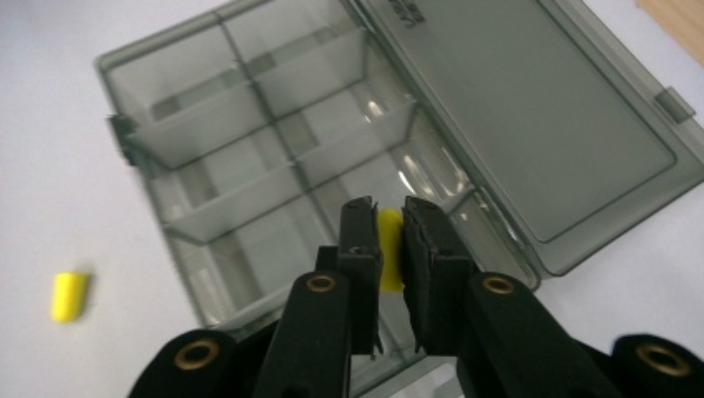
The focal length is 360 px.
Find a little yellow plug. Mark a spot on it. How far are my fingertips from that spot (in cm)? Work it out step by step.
Where the fingertips would meet: at (380, 219), depth ≈ 11.2 cm
Little yellow plug: at (72, 281), depth ≈ 17.9 cm
Forward = object depth − fingertip depth = 17.9 − 11.2 = 6.7 cm
Right of the fingertips ≈ -14.8 cm
Down from the fingertips ≈ 3.5 cm
Straight-line distance = √(forward² + right² + down²) = √(6.7² + (-14.8)² + 3.5²) = 16.6 cm
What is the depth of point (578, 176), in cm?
19.5
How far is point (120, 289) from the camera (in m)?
0.187
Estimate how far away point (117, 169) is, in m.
0.207
